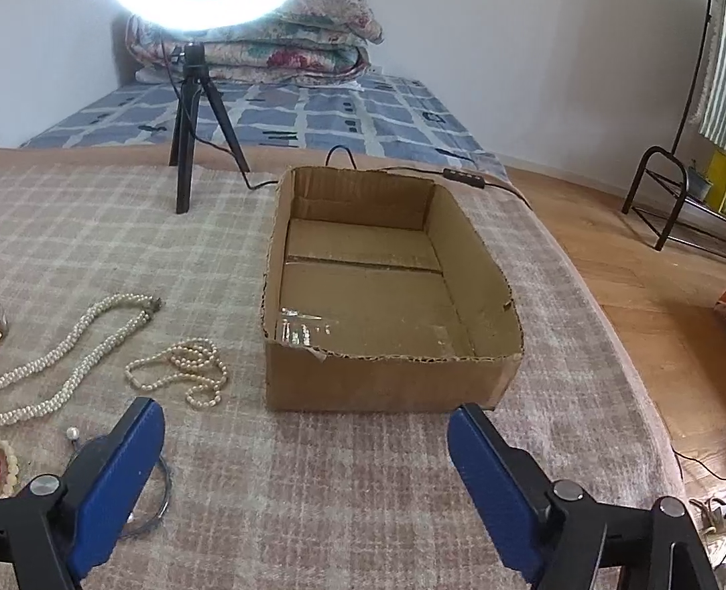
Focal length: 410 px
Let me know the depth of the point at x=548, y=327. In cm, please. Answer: 36.5 cm
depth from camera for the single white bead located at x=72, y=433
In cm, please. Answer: 20.2 cm
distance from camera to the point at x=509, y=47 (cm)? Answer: 141.9 cm
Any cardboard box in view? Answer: yes
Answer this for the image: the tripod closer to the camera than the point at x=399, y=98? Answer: yes
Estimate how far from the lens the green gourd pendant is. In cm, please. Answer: not in frame
